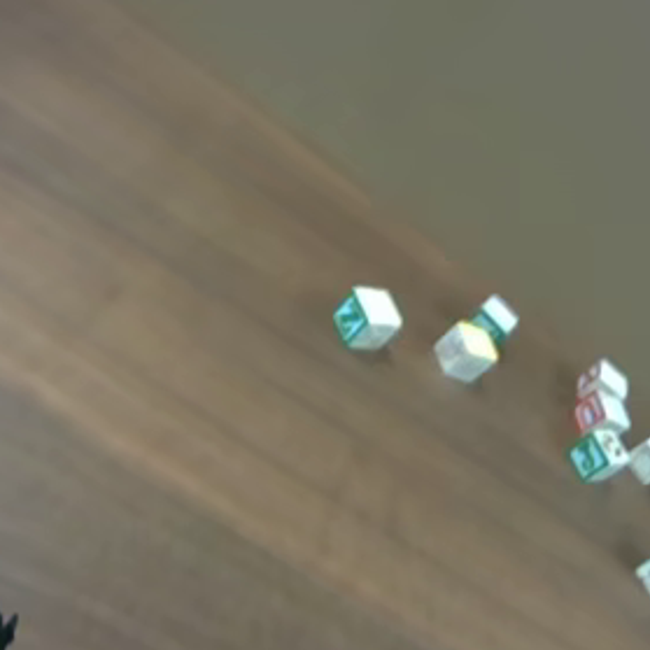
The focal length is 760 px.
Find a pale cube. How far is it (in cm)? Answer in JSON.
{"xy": [366, 318], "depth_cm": 49.2}
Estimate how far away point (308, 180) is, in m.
0.618
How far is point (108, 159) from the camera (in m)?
0.480
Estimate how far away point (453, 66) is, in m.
0.595
